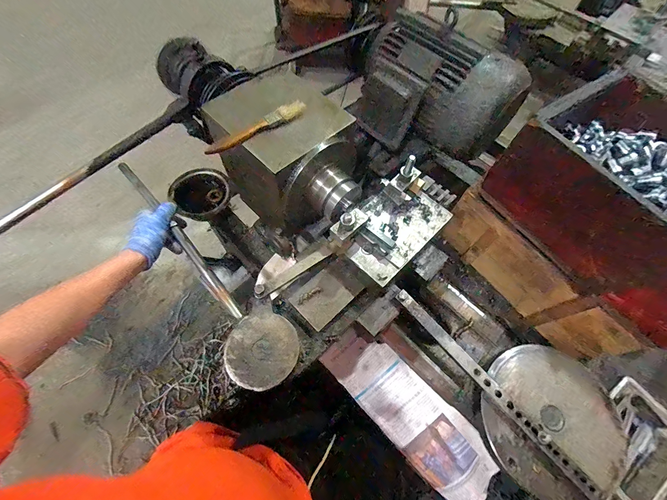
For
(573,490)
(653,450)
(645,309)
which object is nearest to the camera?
(573,490)

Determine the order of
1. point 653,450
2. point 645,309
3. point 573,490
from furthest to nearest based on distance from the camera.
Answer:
1. point 653,450
2. point 645,309
3. point 573,490

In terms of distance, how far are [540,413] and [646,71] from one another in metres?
1.083

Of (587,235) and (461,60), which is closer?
(587,235)

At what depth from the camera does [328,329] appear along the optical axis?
0.439 m

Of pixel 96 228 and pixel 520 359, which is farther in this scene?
pixel 96 228

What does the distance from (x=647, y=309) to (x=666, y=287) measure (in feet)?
0.145

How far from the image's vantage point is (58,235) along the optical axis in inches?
20.26

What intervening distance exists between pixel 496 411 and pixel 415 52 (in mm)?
619

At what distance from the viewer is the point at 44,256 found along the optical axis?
0.523m

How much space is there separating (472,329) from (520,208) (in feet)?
0.712

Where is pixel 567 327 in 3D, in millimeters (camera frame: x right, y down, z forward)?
(418, 138, 526)

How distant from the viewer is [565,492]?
363 millimetres

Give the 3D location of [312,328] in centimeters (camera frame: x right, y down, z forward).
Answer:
(-3.1, 11.5, 43.2)

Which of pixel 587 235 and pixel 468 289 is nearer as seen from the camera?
pixel 587 235

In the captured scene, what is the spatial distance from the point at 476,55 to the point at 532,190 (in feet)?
0.918

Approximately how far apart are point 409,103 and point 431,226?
0.249 metres

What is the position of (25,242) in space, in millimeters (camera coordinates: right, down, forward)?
(-504, -13, 483)

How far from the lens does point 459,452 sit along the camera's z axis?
47.8 centimetres

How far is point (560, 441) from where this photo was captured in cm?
38.5

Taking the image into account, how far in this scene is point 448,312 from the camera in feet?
1.622

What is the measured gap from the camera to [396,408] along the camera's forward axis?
51.2cm

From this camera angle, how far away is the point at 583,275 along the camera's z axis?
447 millimetres
